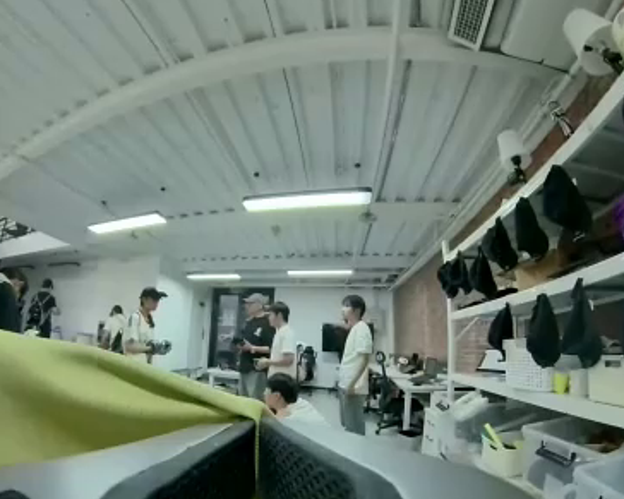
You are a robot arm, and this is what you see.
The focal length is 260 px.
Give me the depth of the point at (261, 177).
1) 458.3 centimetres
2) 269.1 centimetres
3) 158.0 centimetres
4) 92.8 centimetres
2

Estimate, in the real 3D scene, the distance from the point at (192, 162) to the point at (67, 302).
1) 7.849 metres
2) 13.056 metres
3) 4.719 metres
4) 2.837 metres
3

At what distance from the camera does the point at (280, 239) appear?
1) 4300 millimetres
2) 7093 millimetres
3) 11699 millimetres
1

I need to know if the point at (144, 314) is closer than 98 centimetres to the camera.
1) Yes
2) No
2

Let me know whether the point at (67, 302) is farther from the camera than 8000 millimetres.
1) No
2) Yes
1

